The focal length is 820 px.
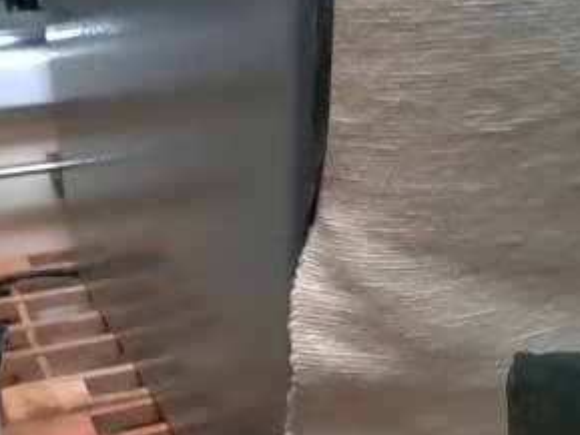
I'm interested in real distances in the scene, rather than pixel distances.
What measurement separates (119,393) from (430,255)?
0.920ft

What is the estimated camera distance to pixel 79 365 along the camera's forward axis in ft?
1.588

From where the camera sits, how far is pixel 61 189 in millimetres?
651

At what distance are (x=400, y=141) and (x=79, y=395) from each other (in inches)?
12.18

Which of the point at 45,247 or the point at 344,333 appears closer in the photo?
the point at 344,333

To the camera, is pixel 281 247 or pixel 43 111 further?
pixel 43 111

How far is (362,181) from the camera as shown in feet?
0.695

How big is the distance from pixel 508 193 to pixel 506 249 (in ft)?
0.052

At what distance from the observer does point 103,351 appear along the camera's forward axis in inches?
19.40

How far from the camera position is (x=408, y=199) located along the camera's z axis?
21.3 cm

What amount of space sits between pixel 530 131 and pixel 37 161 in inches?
19.78

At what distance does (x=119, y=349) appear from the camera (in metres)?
0.491

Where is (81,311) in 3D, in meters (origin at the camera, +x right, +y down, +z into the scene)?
(-0.144, 0.065, 0.548)

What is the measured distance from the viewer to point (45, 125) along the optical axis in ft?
2.065

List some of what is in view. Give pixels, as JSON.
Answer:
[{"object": "fridge", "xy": [175, 115]}]

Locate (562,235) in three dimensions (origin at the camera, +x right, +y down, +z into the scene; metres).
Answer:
(0.070, 0.005, 0.222)

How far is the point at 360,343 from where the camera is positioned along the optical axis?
0.226m
